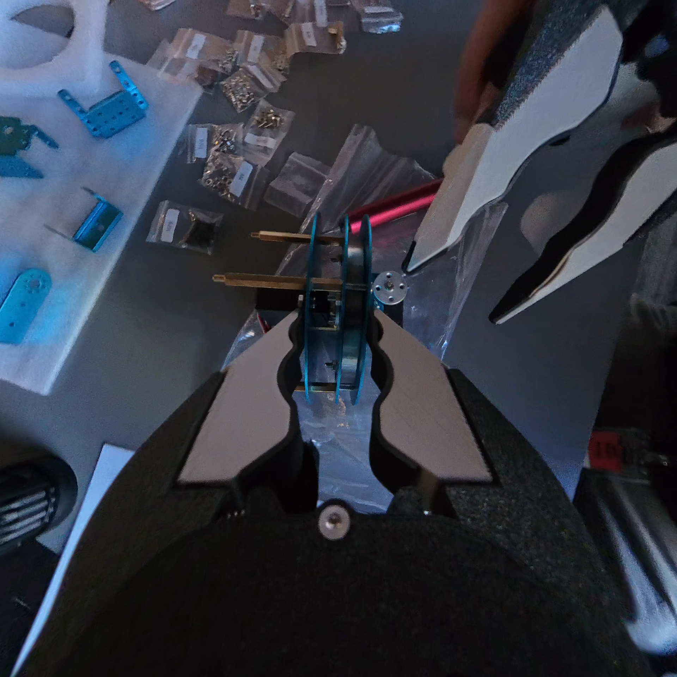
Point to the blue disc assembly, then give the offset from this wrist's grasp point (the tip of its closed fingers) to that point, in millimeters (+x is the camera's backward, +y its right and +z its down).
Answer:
(336, 307), offset (11, -1, -1)

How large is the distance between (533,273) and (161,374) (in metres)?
0.27

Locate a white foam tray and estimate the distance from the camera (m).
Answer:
(91,205), 0.254 m

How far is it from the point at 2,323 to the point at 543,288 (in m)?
0.37

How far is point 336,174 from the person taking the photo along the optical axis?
0.875ft

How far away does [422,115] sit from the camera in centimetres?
27.8

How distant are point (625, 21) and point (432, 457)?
0.15 m

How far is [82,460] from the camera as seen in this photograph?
0.23m

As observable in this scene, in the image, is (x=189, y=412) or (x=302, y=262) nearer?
(x=189, y=412)

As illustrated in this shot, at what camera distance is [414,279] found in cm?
25.5

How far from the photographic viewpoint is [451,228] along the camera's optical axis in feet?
0.42

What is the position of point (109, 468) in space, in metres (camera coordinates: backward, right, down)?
(-0.227, -0.183, 0.104)

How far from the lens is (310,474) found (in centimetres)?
22.9

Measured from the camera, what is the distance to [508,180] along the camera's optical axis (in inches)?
4.59

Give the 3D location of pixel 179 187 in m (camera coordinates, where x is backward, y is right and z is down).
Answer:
(-0.262, -0.147, -0.139)

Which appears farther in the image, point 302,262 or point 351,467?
point 302,262

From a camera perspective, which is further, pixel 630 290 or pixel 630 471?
pixel 630 471

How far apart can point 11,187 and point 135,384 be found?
0.21 meters

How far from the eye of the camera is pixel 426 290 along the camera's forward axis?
9.99 inches
